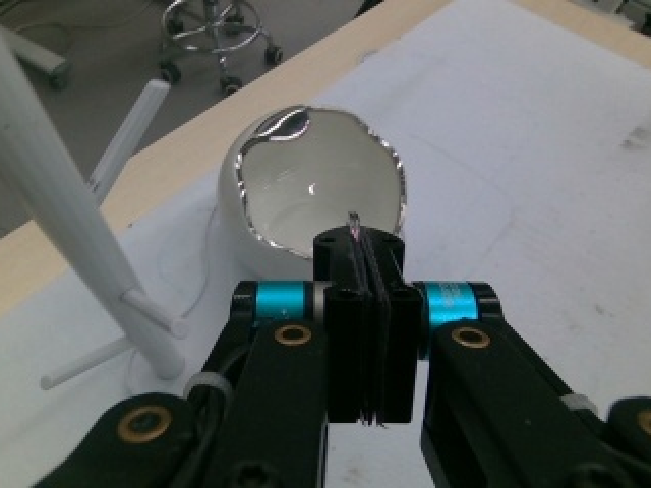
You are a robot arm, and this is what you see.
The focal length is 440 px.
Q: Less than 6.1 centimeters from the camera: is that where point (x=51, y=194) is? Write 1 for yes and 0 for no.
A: 0
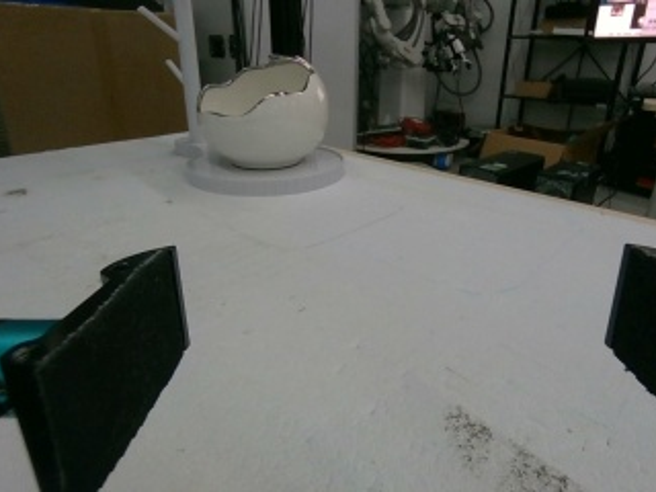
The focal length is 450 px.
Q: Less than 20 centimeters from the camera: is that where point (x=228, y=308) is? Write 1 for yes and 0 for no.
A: 0
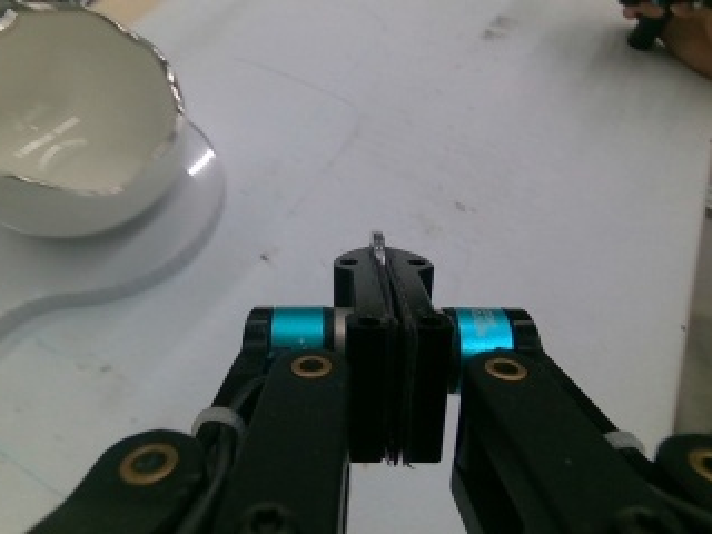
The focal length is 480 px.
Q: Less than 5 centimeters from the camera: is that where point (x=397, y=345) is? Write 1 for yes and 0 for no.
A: 0
